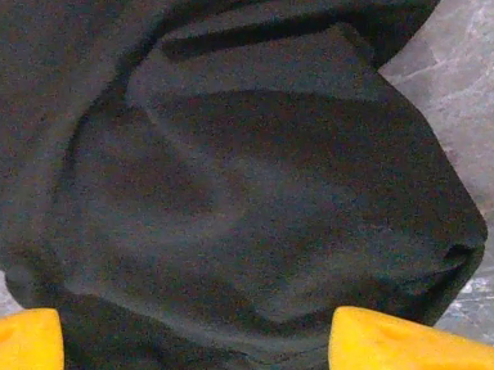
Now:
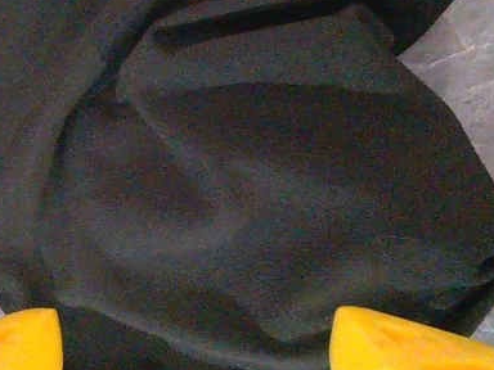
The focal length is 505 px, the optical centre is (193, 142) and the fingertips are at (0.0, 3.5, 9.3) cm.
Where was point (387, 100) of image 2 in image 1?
[369, 108]
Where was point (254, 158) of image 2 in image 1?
[252, 158]
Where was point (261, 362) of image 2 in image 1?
[255, 344]
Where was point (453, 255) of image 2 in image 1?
[425, 244]
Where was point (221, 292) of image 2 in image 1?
[219, 280]
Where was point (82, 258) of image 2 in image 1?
[91, 250]
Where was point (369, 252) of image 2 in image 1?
[353, 242]
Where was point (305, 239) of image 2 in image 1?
[297, 230]
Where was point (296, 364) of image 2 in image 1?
[287, 344]
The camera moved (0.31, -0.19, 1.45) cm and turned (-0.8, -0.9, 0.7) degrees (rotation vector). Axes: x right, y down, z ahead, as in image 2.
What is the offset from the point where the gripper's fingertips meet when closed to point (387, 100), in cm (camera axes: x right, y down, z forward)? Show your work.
Match in image 1: (369, 108)
Lens distortion: small
Without the rotation = (369, 108) rotated by (0.8, 0.9, -0.7) degrees = (378, 98)
Shift in x = 378 - 387 = -9 px, too small to triangulate
Depth by eye: about 11.6 cm
Right of the camera = (x - centre x) * depth / focal length = (387 - 193) * 11.6 / 505 = 4.5 cm
Down from the camera = (y - centre y) * depth / focal length = (100 - 142) * 11.6 / 505 = -1.0 cm
From the fingertips = (right, down, depth) - fingertips = (4.5, -1.0, 11.6) - (0.0, 3.5, 9.3) = (4.5, -4.5, 2.3) cm
Between the fingers? no
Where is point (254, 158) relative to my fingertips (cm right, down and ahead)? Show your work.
Match in image 1: (252, 158)
Lens distortion: small
Without the rotation = (252, 158) rotated by (0.8, 0.9, -0.7) degrees = (260, 150)
Shift in y = 150 - 158 = -8 px, too small to triangulate
Depth by eye: about 11.7 cm
Right of the camera = (x - centre x) * depth / focal length = (254 - 193) * 11.7 / 505 = 1.4 cm
Down from the camera = (y - centre y) * depth / focal length = (158 - 142) * 11.7 / 505 = 0.4 cm
From the fingertips = (right, down, depth) - fingertips = (1.4, 0.4, 11.7) - (0.0, 3.5, 9.3) = (1.4, -3.1, 2.4) cm
Between the fingers? no
